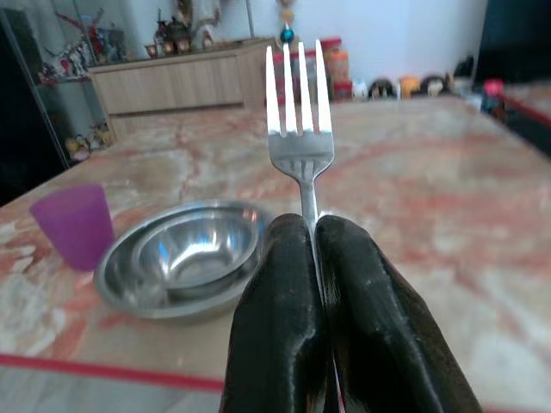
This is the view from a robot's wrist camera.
100 millimetres: is the fork at (301, 150) farther than that from the camera?
A. Yes B. No
Answer: A. Yes
500 millimetres: is the spot at (226, 270) farther than that from the camera?
A. No B. Yes
Answer: A. No
50 millimetres: is the spot at (348, 253) farther than that from the camera?
A. No B. Yes
Answer: B. Yes
40 millimetres: is the spot at (333, 224) farther than that from the camera?
A. No B. Yes
Answer: B. Yes
170 millimetres: is the spot at (211, 366) farther than that from the camera?
A. Yes B. No
Answer: A. Yes
